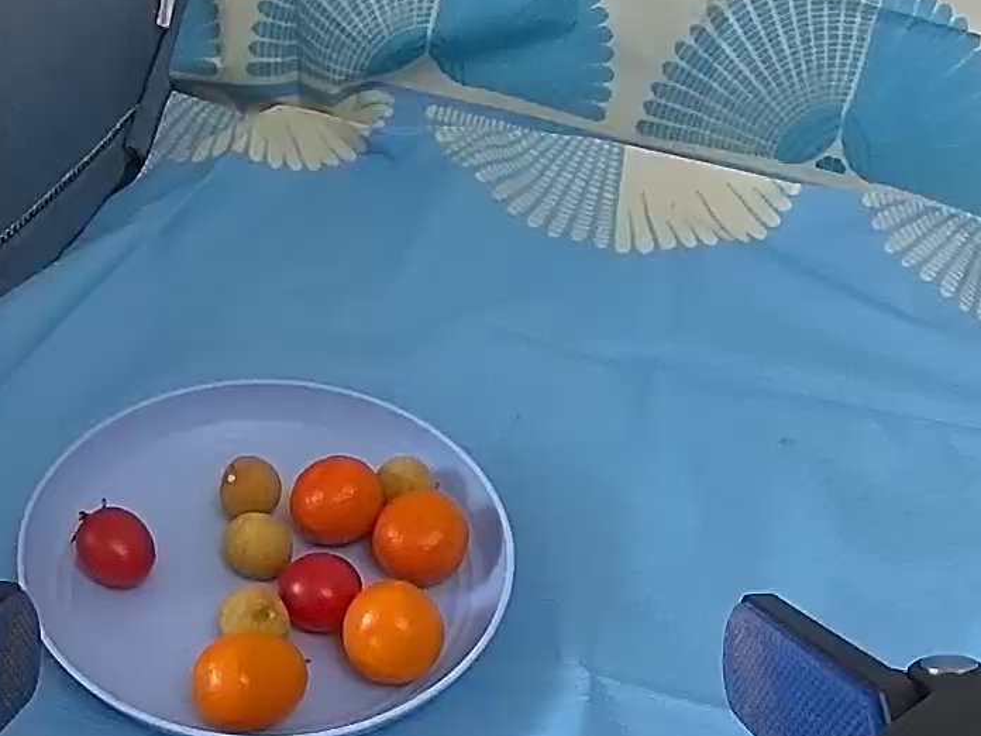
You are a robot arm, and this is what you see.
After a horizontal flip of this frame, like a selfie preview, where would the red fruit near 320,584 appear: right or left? right
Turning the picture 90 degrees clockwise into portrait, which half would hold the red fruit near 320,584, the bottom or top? top
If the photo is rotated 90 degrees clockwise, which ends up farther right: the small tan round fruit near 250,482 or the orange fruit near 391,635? the small tan round fruit
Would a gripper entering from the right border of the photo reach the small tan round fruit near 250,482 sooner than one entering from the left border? no
